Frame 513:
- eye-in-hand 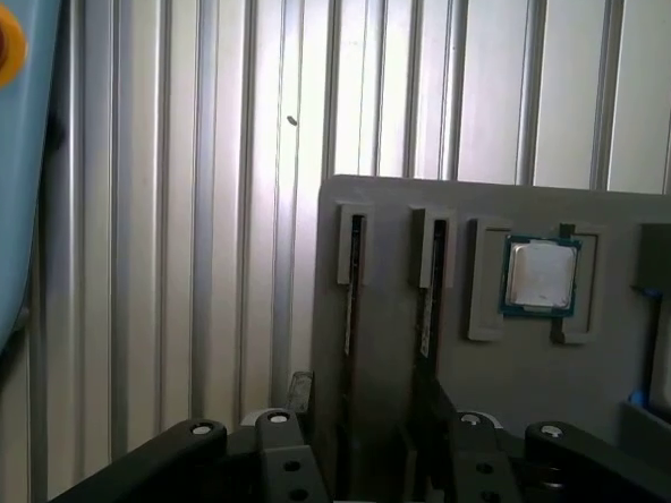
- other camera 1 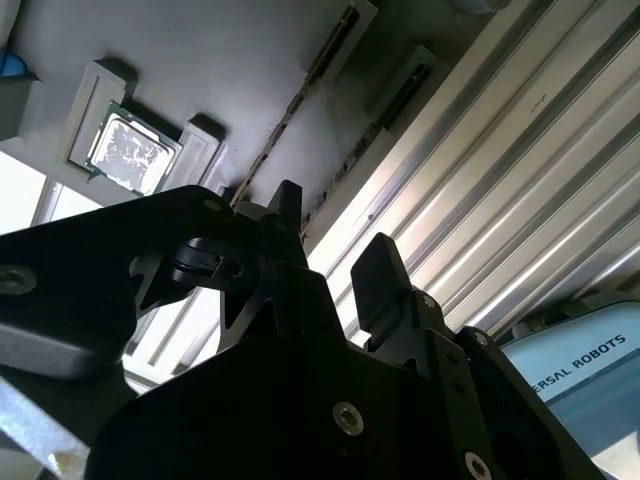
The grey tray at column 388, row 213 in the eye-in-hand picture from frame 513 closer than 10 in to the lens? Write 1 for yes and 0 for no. 1
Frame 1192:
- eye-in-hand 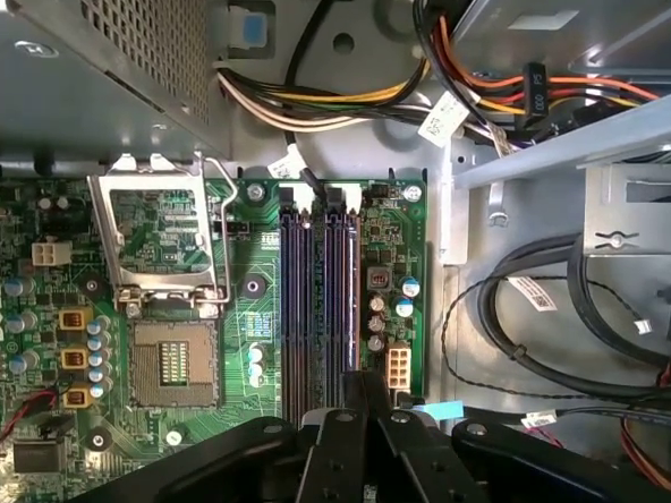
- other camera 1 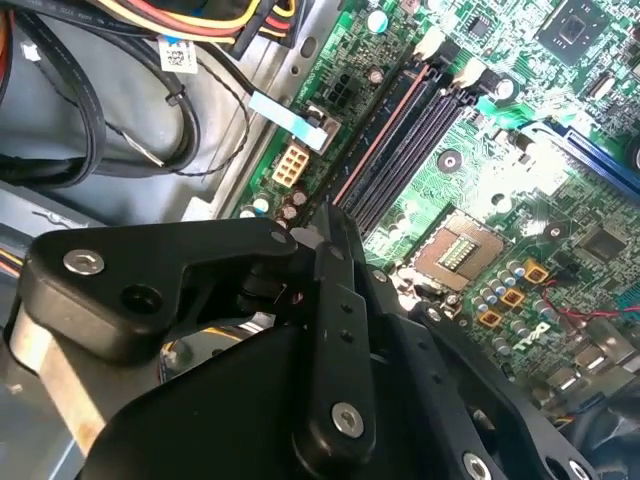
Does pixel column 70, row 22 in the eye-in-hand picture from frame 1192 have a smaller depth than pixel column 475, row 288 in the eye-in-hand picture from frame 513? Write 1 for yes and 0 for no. 1
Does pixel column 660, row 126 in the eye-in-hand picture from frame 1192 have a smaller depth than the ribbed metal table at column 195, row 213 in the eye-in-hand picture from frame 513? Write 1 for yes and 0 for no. 1
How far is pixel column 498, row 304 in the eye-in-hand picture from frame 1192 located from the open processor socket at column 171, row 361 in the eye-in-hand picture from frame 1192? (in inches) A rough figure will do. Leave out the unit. 6
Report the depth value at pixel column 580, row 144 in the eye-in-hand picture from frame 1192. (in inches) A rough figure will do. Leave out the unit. 4
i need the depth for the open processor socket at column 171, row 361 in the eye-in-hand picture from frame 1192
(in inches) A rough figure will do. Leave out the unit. 8
